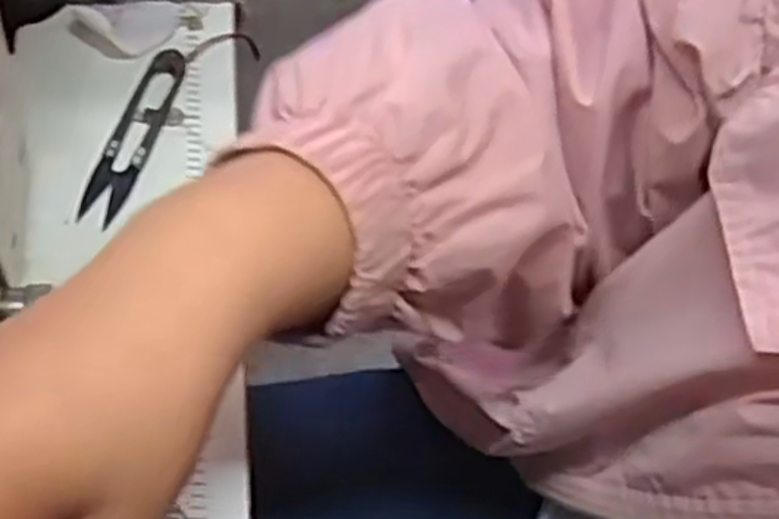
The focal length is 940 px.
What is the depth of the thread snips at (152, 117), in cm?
46.3
